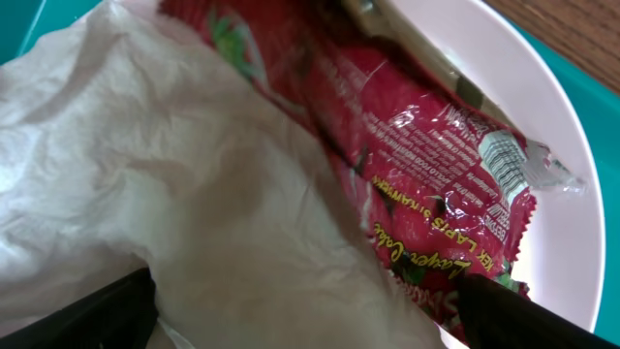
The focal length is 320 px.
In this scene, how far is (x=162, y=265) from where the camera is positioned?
0.088 m

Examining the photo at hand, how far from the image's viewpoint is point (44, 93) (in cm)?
8.3

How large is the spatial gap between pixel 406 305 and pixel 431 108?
58mm

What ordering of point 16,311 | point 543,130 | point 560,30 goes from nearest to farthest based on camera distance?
point 16,311, point 543,130, point 560,30

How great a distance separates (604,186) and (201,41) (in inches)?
6.62

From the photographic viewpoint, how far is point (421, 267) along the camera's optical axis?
0.292ft

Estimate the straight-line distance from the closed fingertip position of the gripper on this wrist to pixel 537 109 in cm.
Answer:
9.3

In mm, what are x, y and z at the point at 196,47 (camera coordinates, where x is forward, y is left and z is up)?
(91, 34, 37)

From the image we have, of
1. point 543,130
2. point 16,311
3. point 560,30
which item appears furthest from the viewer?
point 560,30

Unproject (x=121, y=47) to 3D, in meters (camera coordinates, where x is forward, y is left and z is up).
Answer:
(0.088, 0.053, 0.036)

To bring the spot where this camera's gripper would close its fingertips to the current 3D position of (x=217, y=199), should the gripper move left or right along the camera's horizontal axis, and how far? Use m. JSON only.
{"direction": "left", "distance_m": 0.026}

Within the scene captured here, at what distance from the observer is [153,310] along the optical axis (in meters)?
0.093

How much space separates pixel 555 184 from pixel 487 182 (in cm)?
3.5

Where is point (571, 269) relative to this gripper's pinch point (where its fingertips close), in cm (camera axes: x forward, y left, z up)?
(1.5, -9.3, 0.1)

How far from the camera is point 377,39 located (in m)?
0.086

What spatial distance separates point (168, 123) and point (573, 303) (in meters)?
0.148

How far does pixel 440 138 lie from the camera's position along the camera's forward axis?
0.284 ft

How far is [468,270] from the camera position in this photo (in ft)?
0.289

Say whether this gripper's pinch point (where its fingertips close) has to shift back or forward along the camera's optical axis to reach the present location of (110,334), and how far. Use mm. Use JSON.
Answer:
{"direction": "back", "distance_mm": 21}

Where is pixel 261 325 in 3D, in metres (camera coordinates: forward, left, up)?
(0.088, 0.014, -0.042)

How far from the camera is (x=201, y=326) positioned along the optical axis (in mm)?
87

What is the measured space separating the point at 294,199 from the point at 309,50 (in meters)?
0.043

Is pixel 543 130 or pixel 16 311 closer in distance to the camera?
pixel 16 311

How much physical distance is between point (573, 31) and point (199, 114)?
15.0cm

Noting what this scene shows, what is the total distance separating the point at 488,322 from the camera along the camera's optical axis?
0.080m

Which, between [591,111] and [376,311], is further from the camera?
[591,111]
